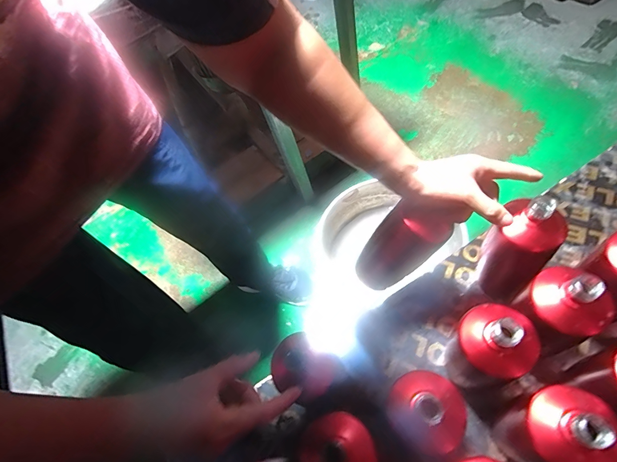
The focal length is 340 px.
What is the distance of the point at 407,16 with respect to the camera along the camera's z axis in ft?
4.919

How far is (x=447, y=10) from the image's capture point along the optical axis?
1504mm

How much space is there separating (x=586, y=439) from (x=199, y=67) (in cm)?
108.4

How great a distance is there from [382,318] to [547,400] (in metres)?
0.265

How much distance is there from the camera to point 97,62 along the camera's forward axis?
1.382 feet

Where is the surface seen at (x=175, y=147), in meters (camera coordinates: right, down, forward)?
(-0.211, -0.133, 0.544)

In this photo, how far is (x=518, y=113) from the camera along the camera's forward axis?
1.146 meters

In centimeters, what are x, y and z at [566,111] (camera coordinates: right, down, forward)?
(82.2, -38.2, 109.0)

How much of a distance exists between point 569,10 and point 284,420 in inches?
68.71

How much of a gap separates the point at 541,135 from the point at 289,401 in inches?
46.03

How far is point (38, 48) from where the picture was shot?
0.379 m

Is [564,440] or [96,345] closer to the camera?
[564,440]

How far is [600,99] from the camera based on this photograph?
110.0cm

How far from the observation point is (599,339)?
504 mm

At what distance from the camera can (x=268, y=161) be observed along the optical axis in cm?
124.8

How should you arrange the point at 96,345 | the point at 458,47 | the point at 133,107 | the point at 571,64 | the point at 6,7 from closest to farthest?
the point at 6,7, the point at 133,107, the point at 96,345, the point at 571,64, the point at 458,47

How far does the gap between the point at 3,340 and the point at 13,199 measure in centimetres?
92.1

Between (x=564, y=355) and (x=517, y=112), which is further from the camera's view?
(x=517, y=112)

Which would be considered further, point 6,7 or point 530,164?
point 530,164

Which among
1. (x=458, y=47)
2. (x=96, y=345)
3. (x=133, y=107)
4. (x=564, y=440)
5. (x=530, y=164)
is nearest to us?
(x=564, y=440)

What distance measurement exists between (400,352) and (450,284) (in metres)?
0.151

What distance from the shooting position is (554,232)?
16.53 inches

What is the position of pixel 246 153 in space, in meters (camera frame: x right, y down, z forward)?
(-0.230, -0.288, 1.277)
